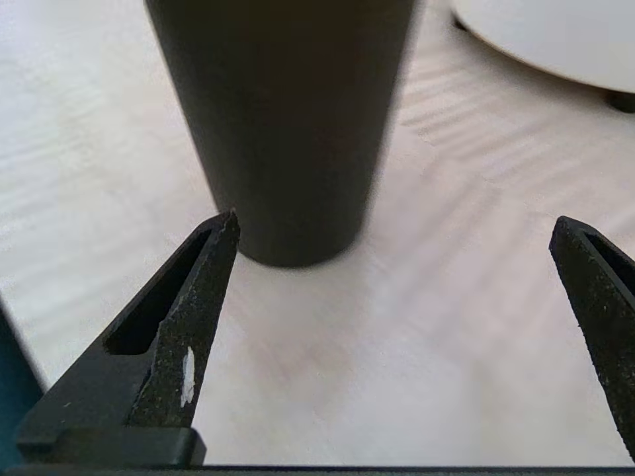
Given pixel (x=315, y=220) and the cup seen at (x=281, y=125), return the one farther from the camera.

pixel (x=315, y=220)

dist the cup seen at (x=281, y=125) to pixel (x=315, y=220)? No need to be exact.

41 mm

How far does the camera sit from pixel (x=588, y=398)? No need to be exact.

129 mm

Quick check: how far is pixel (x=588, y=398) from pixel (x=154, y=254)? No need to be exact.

160 mm

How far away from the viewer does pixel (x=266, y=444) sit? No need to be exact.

124 mm

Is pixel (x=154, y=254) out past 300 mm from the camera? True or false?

false

